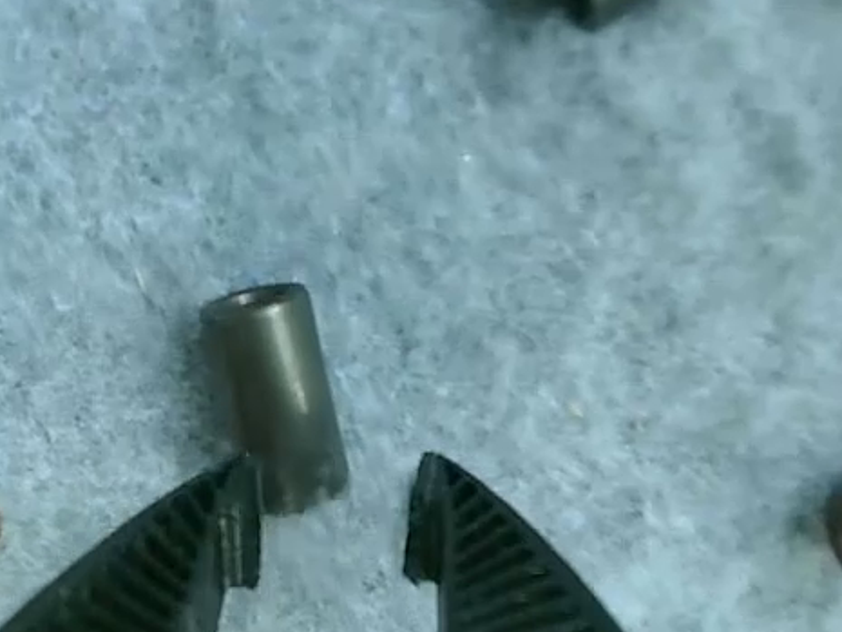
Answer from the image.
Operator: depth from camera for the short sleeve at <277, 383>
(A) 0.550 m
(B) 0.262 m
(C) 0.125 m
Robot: (C) 0.125 m
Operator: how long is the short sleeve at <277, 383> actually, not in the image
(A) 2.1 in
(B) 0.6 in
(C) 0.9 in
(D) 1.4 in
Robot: (D) 1.4 in
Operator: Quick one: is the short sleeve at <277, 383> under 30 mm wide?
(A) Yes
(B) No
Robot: (A) Yes
